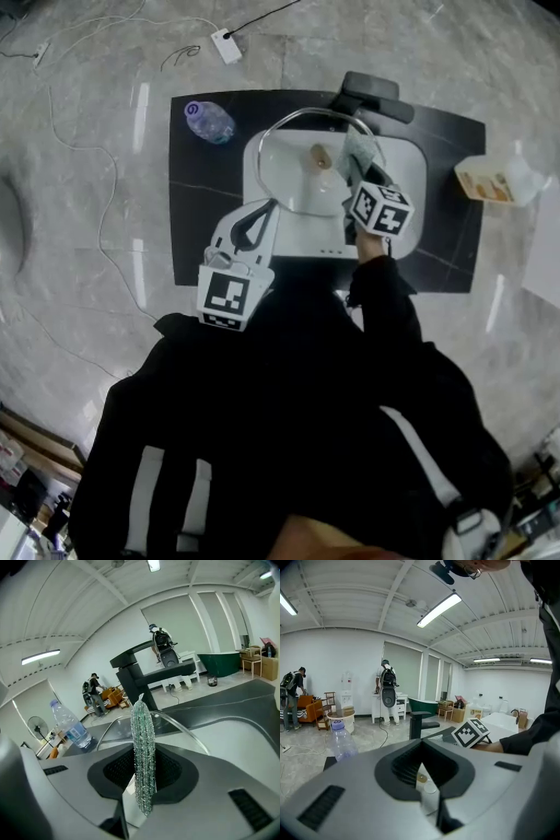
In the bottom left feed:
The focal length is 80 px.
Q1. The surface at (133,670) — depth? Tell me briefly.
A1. Roughly 0.16 meters from the viewpoint.

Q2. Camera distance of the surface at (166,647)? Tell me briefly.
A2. 1.36 meters.

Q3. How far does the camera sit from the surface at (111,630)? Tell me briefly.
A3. About 2.16 meters from the camera.

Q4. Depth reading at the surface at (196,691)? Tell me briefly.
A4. Roughly 1.54 meters.

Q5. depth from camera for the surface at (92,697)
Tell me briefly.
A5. Somewhere near 2.58 meters.

